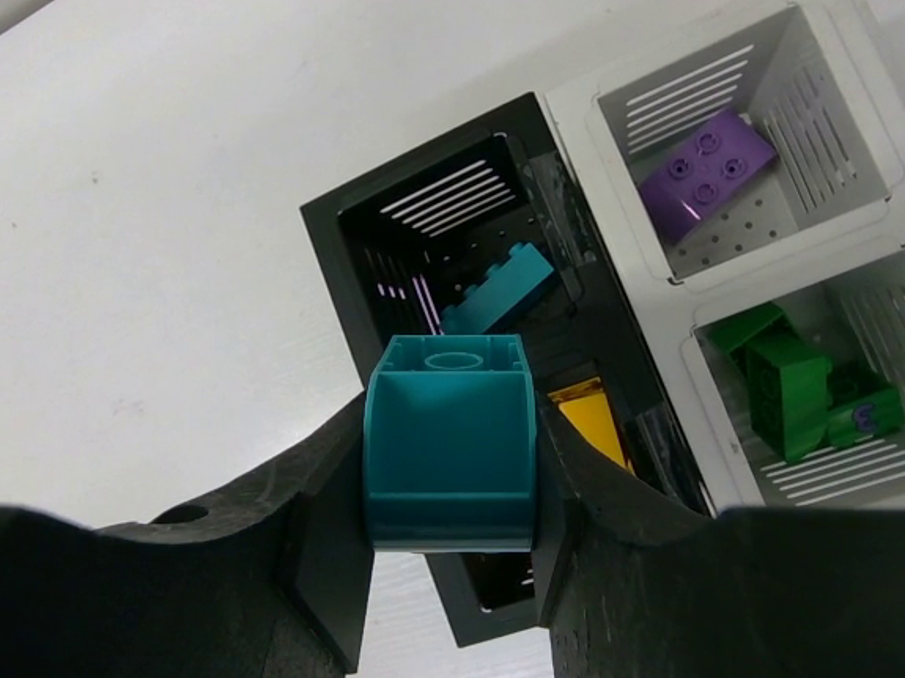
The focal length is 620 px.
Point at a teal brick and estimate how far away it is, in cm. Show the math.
Location: (498, 287)
Opposite edges: (484, 283), (514, 317)
Size in pixels = √((514 − 484)² + (317 − 283)²) = 45 px
Actual size ≈ 2.3 cm
Depth = focal length × actual size ÷ size in pixels = 620 × 2.3 ÷ 45 = 31.7 cm
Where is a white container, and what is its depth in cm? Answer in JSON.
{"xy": [781, 46], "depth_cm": 23.4}
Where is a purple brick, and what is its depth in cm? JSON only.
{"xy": [705, 172], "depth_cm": 27.9}
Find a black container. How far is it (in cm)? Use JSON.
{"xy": [340, 227], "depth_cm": 25.3}
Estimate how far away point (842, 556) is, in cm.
3.2
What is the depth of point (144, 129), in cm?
43.7
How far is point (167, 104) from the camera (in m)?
0.432
